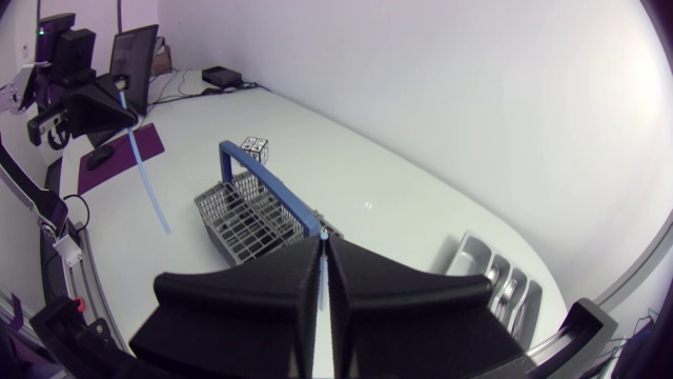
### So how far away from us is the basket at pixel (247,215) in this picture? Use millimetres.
The basket at pixel (247,215) lies at roughly 363 millimetres from the camera.

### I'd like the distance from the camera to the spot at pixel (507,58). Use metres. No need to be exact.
From the viewpoint of this photo, the spot at pixel (507,58) is 0.42 metres away.

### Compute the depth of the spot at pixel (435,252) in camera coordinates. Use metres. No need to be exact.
From where the picture was taken, the spot at pixel (435,252) is about 0.49 metres away.

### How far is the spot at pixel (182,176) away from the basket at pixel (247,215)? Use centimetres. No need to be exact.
Taking depth into account, the spot at pixel (182,176) and the basket at pixel (247,215) are 34 centimetres apart.

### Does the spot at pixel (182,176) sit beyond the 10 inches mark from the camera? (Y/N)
Y

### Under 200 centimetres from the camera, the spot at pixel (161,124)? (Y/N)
Y

